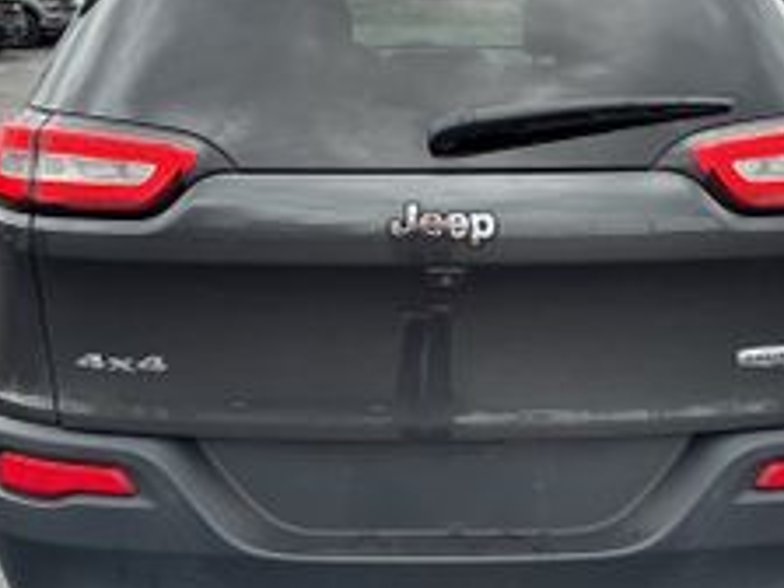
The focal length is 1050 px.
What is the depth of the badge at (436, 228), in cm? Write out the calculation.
Opposite edges: (390, 219), (497, 231)
Physical size ~ 18.6 cm
Size in pixels = sqrt((497 - 390)**2 + (231 - 219)**2) = 108 px
Distance = focal length * physical size / size in pixels = 1050 * 18.6 / 108 = 180.8 cm
